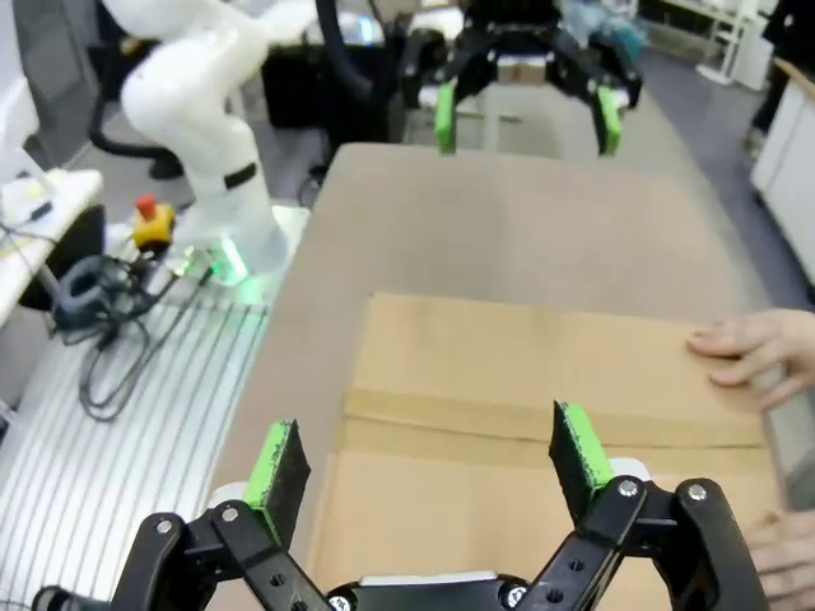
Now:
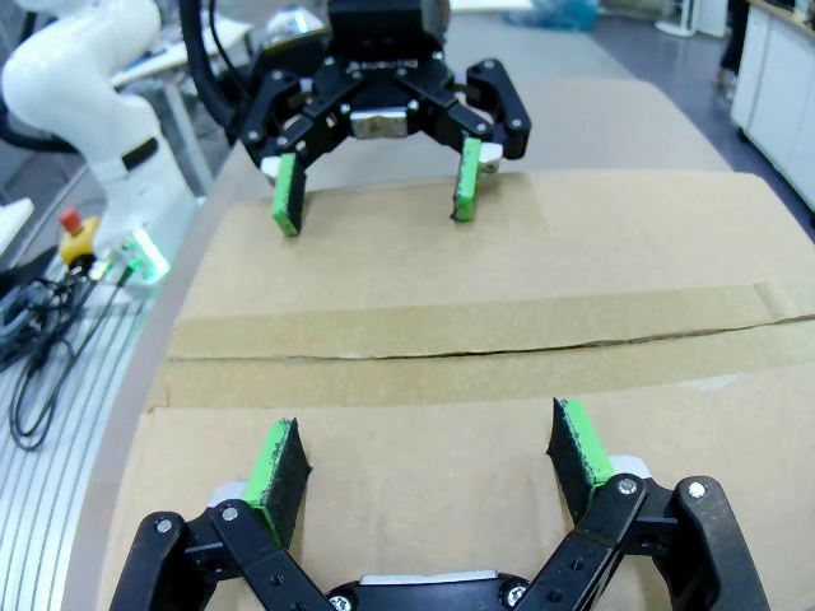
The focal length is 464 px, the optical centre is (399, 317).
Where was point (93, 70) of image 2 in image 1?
[212, 97]
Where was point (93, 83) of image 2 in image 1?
[211, 109]
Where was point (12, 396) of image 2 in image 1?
[80, 365]
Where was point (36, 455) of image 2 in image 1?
[108, 426]
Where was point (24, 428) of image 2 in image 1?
[95, 399]
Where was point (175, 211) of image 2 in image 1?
[259, 229]
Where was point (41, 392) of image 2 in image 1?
[111, 367]
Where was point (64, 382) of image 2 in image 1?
[136, 361]
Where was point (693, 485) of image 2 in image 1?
on the gripper
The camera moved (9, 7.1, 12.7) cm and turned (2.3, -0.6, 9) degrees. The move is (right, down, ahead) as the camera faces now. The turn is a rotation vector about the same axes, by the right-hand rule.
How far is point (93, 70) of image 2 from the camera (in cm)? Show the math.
In image 1: (212, 97)
Lens distortion: too large to triangulate
Estimated depth ≈ 40.9 cm
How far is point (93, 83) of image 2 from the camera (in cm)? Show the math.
In image 1: (211, 109)
Lens distortion: too large to triangulate
Estimated depth ≈ 41.5 cm
